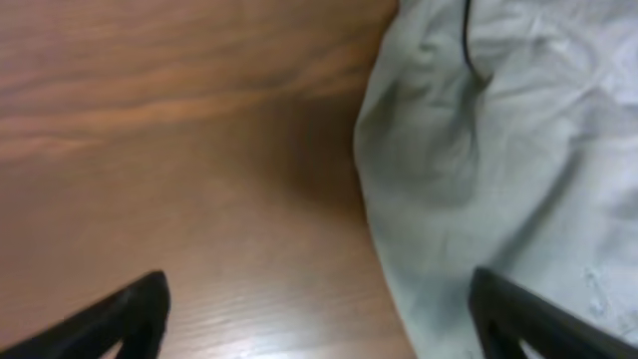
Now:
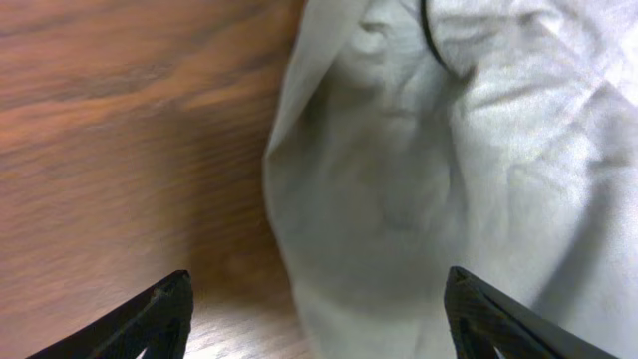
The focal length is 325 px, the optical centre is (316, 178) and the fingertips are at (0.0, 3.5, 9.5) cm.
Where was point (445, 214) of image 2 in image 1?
[465, 163]
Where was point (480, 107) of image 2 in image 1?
[494, 99]
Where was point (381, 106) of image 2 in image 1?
[430, 99]
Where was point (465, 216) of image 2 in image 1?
[477, 164]
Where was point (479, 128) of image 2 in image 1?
[492, 112]
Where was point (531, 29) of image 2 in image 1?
[541, 49]
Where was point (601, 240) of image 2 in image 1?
[570, 183]
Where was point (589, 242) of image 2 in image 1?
[562, 184]
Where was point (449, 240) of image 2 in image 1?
[465, 178]
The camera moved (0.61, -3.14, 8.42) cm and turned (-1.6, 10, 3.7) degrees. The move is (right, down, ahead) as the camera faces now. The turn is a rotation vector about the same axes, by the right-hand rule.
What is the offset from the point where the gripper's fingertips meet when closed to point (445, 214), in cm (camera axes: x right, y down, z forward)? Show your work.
In image 1: (465, 163)
Lens distortion: small
Corrected for the turn = (465, 163) rotated by (1.6, -10, -3.7) degrees = (400, 148)
Parallax in y = 148 − 214 = -66 px
Pixels from centre = 148 − 178 = -30 px
Depth = (focal length × move down − pixels from centre × move ahead) / parallax = (325 × (-3.14) − (-30) × 8.42) / (-66) = (-1020.5 − (-252.6)) / (-66) = -767.9 / (-66) = 11.6 cm
Right of the camera = (x − centre x) × depth / focal length = (445 − 316) × 11.6 / 325 = 4.6 cm
Down from the camera = (y − centre y) × depth / focal length = (214 − 178) × 11.6 / 325 = 1.3 cm
From the fingertips = (right, down, depth) − fingertips = (4.6, 1.3, 11.6) − (0.0, 3.5, 9.5) = (4.6, -2.2, 2.1) cm
Between the fingers? no
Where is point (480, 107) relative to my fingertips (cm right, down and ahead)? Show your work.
In image 1: (494, 99)
Lens distortion: small
Corrected for the turn = (494, 99) rotated by (1.6, -10, -3.7) degrees = (422, 87)
Parallax in x = 422 − 480 = -58 px
Pixels from centre = 422 − 316 = 106 px
Depth = (focal length × move right − pixels from centre × move ahead) / parallax = (325 × 0.61 − 106 × 8.42) / (-58) = (198.25 − 892.52) / (-58) = -694.27 / (-58) = 12.0 cm
Right of the camera = (x − centre x) × depth / focal length = (480 − 316) × 12.0 / 325 = 6.1 cm
Down from the camera = (y − centre y) × depth / focal length = (107 − 178) × 12.0 / 325 = -2.6 cm
From the fingertips = (right, down, depth) − fingertips = (6.1, -2.6, 12.0) − (0.0, 3.5, 9.5) = (6.1, -6.1, 2.5) cm
Between the fingers? no
